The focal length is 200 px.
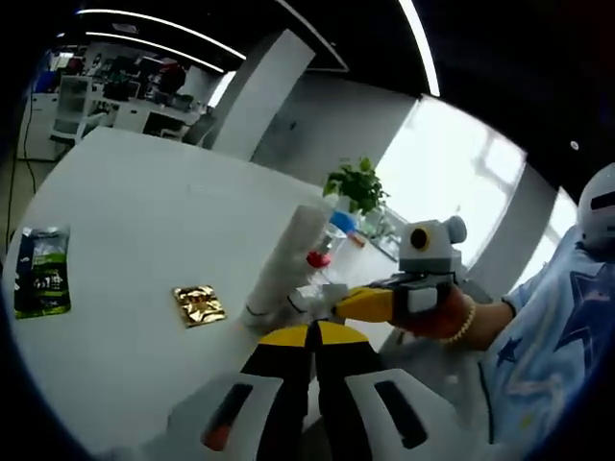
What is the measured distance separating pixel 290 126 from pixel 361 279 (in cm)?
343.0

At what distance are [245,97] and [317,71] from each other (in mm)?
1817

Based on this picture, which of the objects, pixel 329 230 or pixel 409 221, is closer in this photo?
pixel 329 230

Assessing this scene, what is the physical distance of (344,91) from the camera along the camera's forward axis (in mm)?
2804

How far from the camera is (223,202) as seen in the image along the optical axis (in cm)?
54.5

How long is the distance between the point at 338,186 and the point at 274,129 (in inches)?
115.69

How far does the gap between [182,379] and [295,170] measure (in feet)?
10.803

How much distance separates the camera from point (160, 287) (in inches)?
8.41

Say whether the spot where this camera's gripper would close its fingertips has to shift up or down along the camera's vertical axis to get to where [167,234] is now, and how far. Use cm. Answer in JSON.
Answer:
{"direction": "up", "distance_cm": 4.3}

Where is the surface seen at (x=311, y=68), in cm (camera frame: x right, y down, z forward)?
(1.5, -317.2, 306.8)

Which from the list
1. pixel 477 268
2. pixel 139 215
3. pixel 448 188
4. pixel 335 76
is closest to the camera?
pixel 139 215

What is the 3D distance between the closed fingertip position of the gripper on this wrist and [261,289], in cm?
11.6

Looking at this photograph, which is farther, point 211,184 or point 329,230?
point 211,184

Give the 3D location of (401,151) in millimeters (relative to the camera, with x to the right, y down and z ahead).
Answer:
(1178, -1040, 2342)

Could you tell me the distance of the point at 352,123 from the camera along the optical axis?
2.725 metres

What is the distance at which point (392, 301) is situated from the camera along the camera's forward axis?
0.149 m

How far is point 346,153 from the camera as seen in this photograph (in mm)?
2768

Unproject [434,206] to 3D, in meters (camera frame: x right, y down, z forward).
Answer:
(1.465, -0.294, 2.090)

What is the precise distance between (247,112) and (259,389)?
3111 millimetres

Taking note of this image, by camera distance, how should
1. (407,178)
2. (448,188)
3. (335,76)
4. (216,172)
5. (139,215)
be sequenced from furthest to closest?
(335,76) → (407,178) → (448,188) → (216,172) → (139,215)

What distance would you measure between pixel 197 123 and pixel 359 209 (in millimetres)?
1910

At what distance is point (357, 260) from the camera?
712 mm

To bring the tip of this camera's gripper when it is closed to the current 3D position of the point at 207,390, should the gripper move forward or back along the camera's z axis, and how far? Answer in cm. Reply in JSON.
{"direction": "back", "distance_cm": 7.9}

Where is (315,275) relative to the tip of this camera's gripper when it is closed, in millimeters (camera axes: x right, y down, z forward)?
(8, 2, 112)

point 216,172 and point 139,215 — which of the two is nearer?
point 139,215

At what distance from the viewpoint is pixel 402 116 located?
7.619 feet

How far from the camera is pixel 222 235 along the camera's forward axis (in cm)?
40.4
